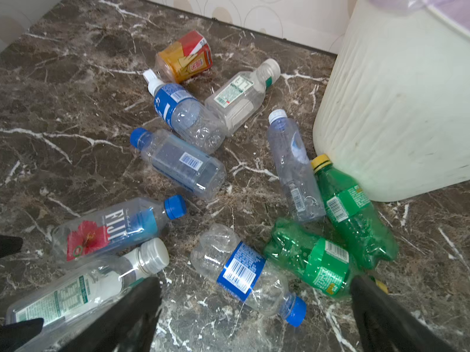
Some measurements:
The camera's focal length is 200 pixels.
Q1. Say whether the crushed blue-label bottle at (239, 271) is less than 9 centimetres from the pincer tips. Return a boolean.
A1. false

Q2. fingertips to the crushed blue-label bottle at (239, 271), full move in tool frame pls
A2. 1.7 centimetres to the left, 11.7 centimetres down, 10.1 centimetres forward

